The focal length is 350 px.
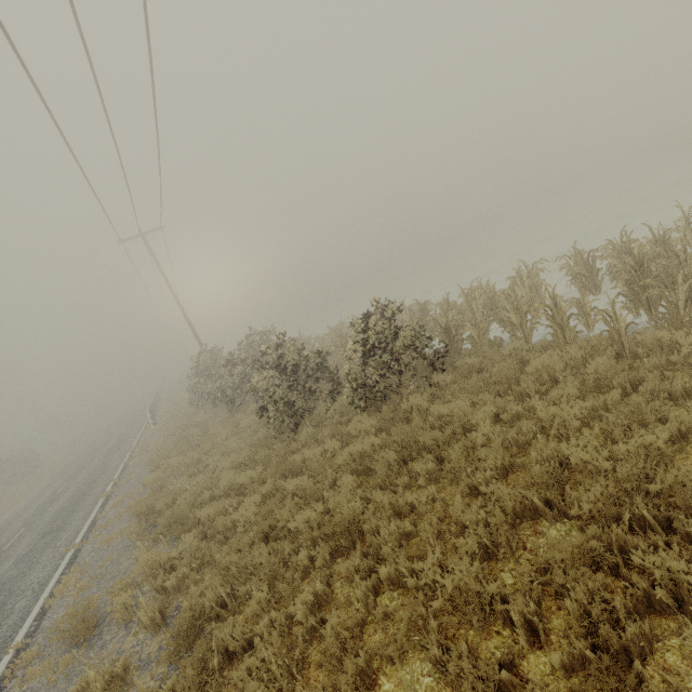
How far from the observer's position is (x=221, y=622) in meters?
5.33

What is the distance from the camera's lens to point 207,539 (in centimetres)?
777

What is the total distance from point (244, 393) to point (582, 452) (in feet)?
46.9

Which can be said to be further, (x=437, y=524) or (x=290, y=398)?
(x=290, y=398)

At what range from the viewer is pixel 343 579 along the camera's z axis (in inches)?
200

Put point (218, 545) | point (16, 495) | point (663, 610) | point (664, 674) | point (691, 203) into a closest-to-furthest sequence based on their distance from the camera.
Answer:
point (664, 674)
point (663, 610)
point (218, 545)
point (691, 203)
point (16, 495)

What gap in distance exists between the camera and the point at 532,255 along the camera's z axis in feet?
71.2

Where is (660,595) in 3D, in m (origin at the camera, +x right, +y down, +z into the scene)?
(2.68, 2.13, 2.96)

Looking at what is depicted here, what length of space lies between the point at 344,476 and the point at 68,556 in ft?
30.1

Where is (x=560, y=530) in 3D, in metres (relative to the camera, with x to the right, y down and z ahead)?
(2.62, 2.25, 4.22)

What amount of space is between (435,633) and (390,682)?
69cm

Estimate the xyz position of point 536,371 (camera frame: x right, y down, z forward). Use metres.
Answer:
(4.18, 0.56, 7.59)

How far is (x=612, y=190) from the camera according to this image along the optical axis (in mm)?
31656

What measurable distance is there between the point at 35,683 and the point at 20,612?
3.26 m

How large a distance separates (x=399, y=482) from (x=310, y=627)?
247cm

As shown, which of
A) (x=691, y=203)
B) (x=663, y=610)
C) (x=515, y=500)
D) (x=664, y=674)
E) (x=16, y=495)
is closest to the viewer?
(x=664, y=674)

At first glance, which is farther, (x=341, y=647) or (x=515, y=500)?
(x=515, y=500)

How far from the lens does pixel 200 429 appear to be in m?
16.0

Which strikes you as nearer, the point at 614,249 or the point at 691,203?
the point at 614,249

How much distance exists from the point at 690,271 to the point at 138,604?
11988mm

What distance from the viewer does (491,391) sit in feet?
25.1
